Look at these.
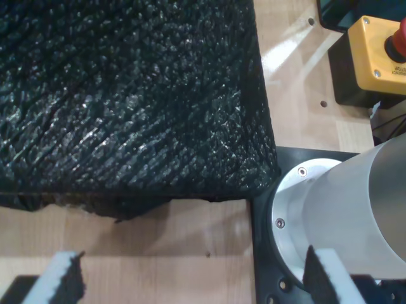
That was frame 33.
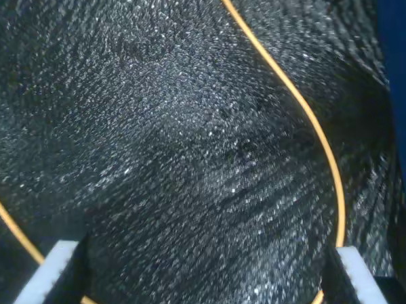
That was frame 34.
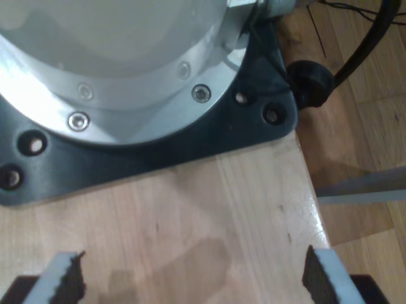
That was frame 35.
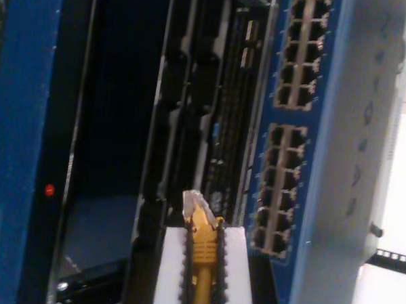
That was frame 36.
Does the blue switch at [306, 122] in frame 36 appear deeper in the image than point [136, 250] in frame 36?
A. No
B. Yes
A
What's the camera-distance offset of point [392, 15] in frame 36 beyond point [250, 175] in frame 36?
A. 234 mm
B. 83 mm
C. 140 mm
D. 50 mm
B
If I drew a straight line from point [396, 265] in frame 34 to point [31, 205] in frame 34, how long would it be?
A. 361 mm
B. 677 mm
A
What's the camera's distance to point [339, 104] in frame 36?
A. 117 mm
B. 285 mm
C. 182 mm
B
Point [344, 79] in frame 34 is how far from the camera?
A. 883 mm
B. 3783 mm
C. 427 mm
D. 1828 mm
C
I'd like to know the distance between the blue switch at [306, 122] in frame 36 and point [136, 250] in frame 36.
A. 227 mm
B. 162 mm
B
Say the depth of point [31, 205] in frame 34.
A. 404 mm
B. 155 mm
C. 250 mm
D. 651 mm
A
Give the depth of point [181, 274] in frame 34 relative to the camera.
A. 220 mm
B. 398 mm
B
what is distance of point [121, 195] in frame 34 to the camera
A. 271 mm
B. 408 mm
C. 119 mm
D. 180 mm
B
